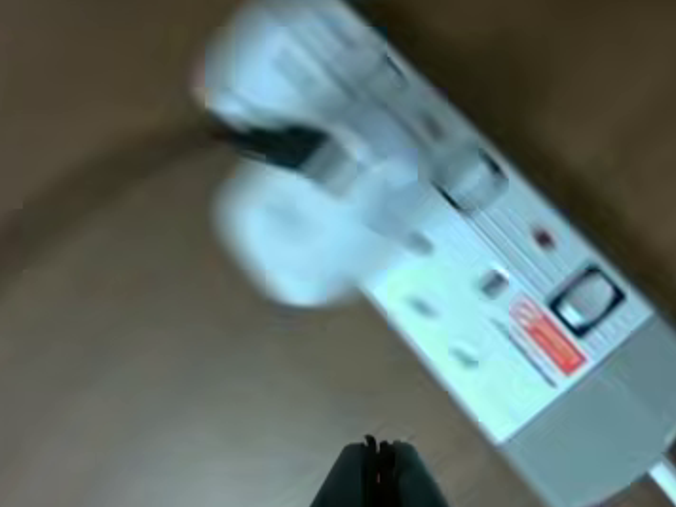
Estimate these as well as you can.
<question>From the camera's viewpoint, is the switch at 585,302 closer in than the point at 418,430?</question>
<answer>yes</answer>
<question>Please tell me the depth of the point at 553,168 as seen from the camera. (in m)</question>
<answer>0.200m</answer>
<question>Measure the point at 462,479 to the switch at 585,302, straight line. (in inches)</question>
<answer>3.2in</answer>
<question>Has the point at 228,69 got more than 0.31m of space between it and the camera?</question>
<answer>no</answer>
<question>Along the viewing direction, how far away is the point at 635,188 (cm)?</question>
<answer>18.9cm</answer>
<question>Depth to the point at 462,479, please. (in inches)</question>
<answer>8.5in</answer>
